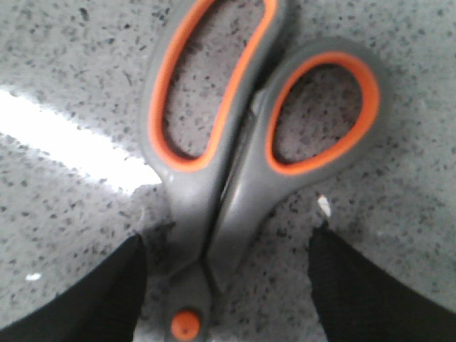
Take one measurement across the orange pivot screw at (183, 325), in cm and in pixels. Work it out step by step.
True size ≈ 1.0 cm
Edges: (171, 325), (200, 325)
Apparent size = 200 - 171 = 29 px
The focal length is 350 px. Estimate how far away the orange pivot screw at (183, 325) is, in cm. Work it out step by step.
Depth = focal length × true size / apparent size = 350 × 1.0 / 29 = 12.1 cm
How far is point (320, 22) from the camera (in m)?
0.121
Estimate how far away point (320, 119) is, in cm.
12.3
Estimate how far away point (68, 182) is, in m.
0.124
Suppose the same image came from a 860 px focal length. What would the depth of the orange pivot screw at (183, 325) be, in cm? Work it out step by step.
Depth = focal length × true size / apparent size = 860 × 1.0 / 29 = 29.7 cm
